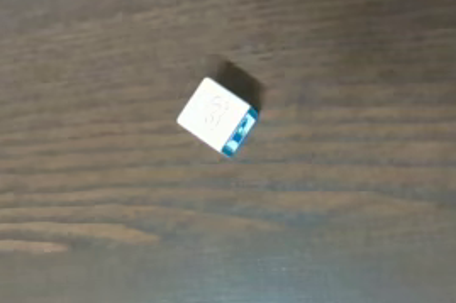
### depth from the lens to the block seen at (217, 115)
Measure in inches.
11.7

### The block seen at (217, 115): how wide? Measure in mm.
37

